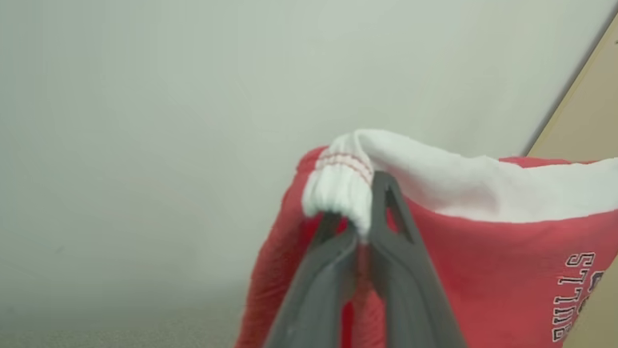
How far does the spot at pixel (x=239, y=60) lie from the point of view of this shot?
0.606 m

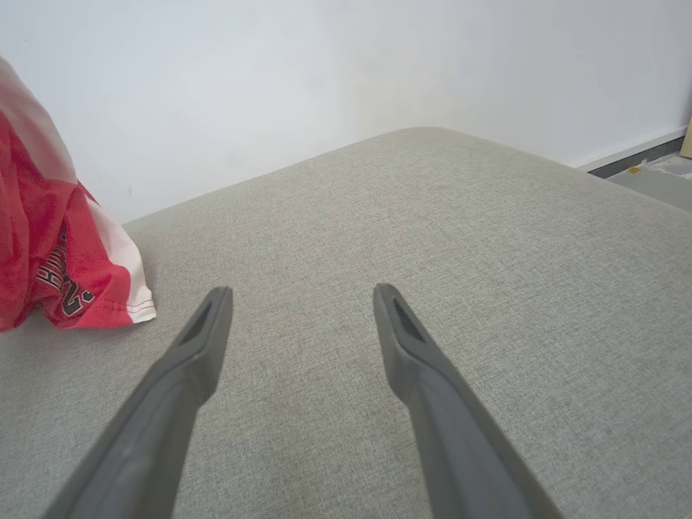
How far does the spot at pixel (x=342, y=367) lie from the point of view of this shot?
0.194 m

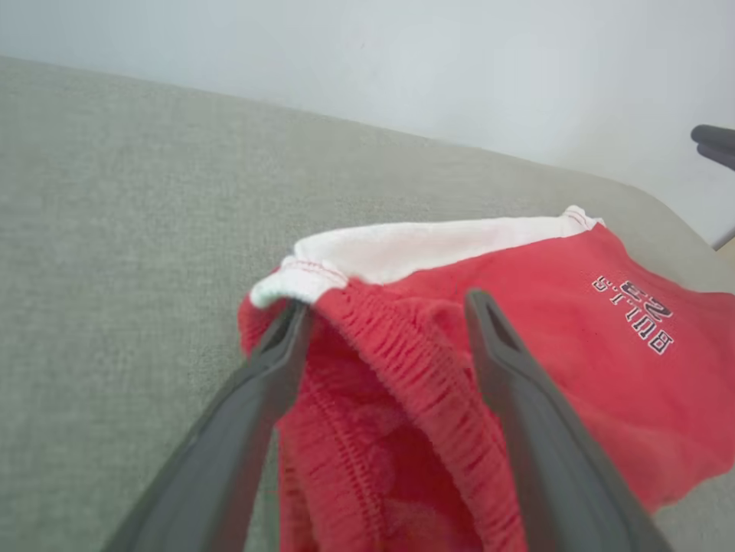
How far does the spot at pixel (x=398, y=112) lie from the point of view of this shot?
0.543 m

